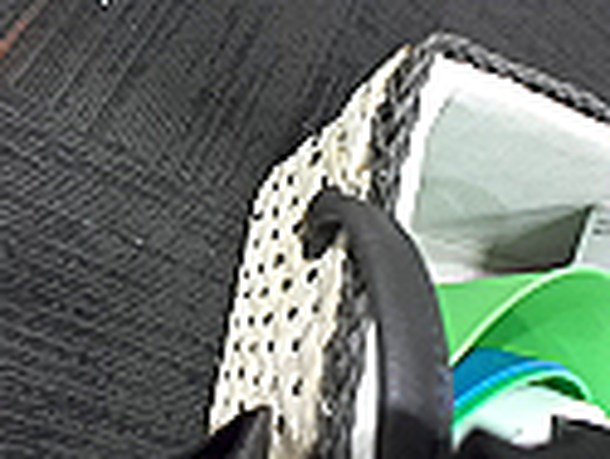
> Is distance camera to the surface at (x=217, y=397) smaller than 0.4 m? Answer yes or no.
yes
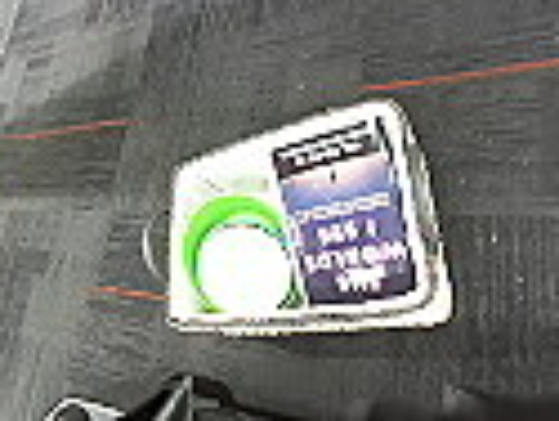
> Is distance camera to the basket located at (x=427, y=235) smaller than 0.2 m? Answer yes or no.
no
